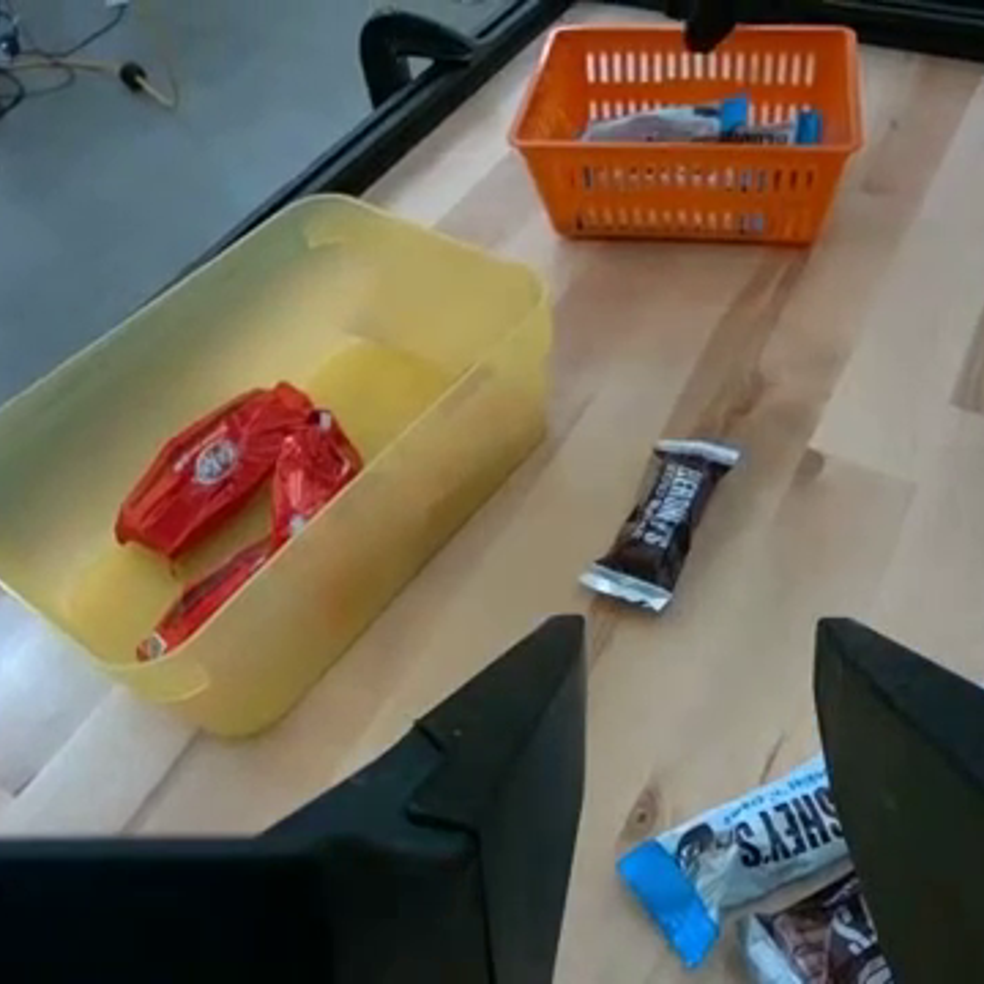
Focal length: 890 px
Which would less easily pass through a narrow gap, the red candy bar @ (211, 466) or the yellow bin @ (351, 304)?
the yellow bin
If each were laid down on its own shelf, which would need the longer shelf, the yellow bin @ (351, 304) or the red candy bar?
the yellow bin
